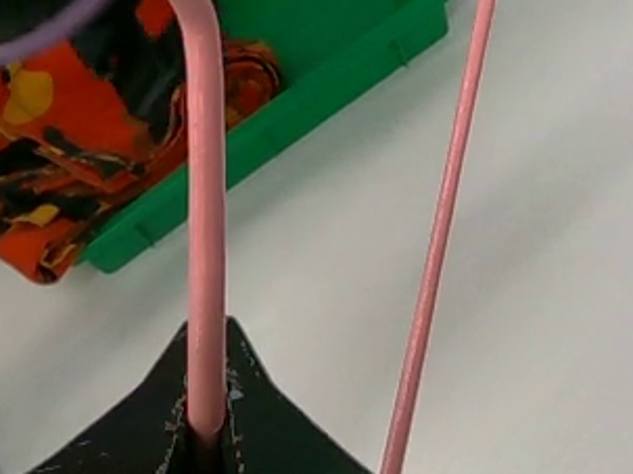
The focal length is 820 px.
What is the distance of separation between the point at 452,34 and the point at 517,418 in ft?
1.018

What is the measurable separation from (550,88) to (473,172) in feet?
0.278

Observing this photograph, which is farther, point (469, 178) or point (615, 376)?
point (469, 178)

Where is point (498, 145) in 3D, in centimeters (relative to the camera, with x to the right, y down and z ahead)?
(12.9, -6.6, 60.3)

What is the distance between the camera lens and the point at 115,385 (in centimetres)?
61.3

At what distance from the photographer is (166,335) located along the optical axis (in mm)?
617

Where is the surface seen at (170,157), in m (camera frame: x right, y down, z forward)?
(-0.115, -0.062, 0.630)

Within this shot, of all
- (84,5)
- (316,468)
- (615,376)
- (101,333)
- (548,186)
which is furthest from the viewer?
(101,333)

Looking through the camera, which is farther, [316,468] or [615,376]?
[615,376]

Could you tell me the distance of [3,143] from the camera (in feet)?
2.105

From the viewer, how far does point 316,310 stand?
1.926ft

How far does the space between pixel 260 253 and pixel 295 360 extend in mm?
93

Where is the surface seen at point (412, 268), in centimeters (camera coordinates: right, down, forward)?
(6.5, 2.1, 57.9)

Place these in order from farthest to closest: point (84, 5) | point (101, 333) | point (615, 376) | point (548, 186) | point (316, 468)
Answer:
1. point (101, 333)
2. point (548, 186)
3. point (615, 376)
4. point (84, 5)
5. point (316, 468)

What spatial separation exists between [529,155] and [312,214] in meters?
0.161

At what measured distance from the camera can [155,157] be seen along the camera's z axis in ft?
2.054

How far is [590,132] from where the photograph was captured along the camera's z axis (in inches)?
23.06

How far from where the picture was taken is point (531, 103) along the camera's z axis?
2.003ft

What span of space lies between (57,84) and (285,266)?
0.253 meters

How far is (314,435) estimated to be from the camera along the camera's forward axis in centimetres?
9.6

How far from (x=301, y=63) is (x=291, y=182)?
11.7 centimetres

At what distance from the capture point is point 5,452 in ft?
2.015
